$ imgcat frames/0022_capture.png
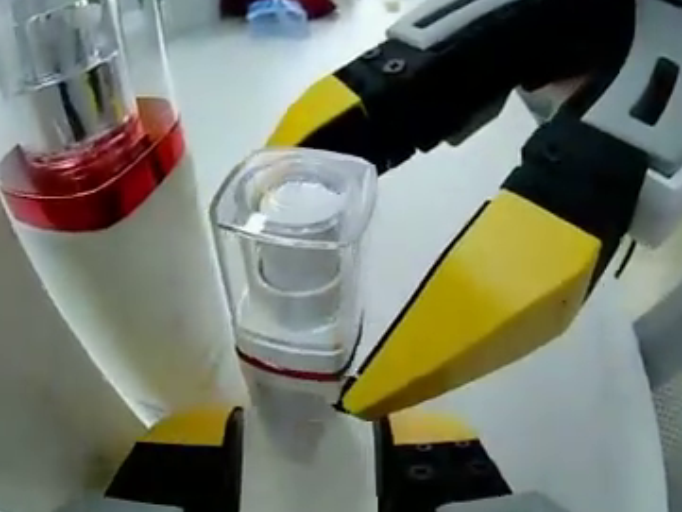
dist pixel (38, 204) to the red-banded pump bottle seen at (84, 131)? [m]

0.017 m

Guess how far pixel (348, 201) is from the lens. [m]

0.072 m

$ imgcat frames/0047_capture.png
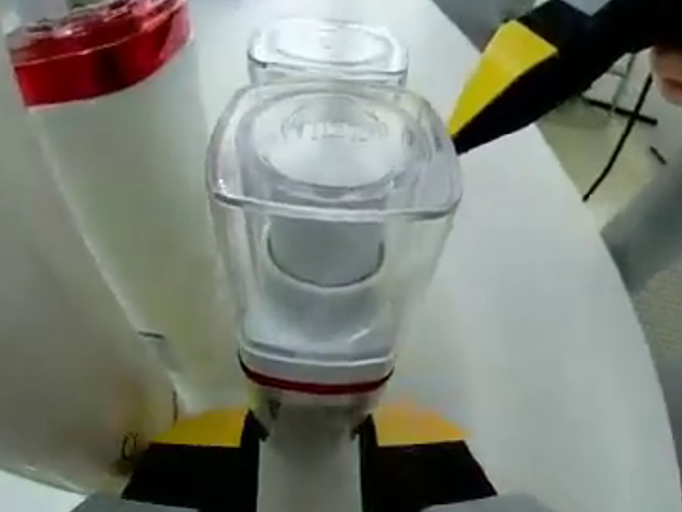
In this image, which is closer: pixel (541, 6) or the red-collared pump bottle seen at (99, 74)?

the red-collared pump bottle seen at (99, 74)

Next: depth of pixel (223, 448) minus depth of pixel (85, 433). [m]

0.026 m

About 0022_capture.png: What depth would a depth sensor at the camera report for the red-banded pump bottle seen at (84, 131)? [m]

0.061 m

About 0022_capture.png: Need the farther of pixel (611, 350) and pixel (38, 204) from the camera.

pixel (611, 350)

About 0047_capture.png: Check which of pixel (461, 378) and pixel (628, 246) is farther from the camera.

pixel (628, 246)

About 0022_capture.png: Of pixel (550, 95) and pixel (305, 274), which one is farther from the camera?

pixel (550, 95)

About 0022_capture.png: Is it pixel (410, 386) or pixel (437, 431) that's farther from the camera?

pixel (437, 431)

